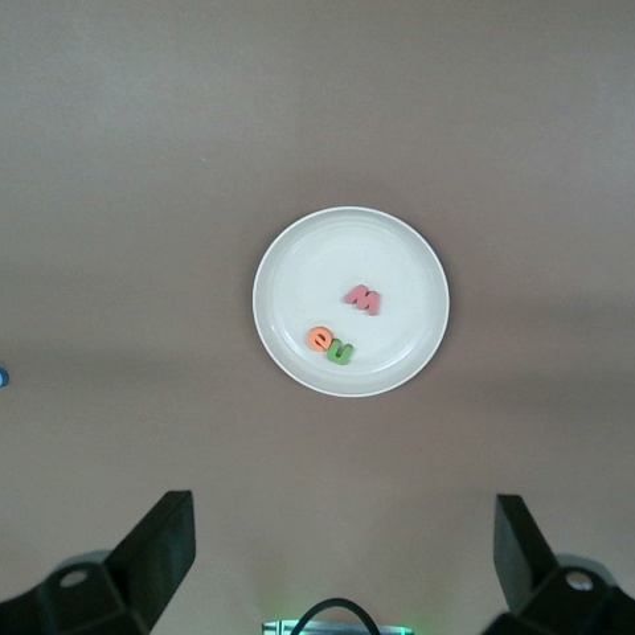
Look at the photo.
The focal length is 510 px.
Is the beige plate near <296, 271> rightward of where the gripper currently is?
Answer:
no
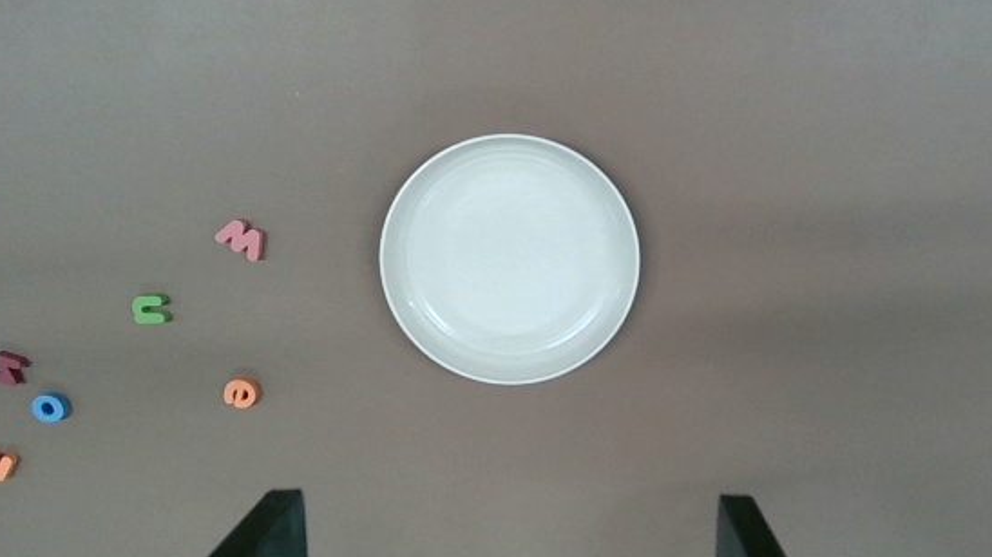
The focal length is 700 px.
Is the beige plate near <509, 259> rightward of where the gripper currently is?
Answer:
no
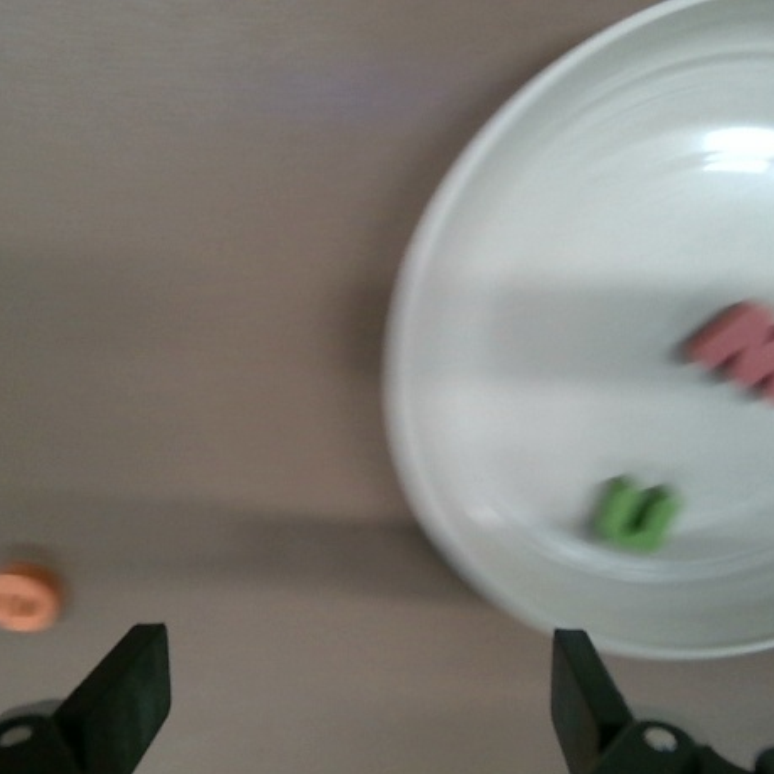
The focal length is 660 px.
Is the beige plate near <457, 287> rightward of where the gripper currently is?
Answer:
yes
